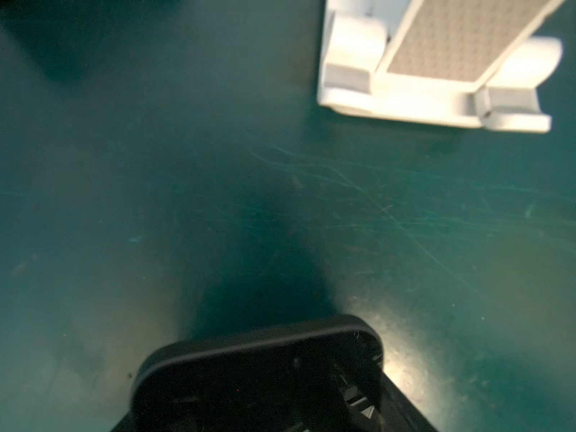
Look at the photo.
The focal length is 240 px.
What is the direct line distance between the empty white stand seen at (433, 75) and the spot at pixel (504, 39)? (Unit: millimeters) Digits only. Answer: 16
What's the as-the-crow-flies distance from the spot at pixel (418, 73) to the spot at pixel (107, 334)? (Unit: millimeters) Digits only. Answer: 142
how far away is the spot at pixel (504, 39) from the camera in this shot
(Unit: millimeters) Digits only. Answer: 74
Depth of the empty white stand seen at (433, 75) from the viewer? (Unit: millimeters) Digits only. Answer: 84
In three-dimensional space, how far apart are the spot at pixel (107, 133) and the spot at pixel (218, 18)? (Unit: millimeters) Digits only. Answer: 56
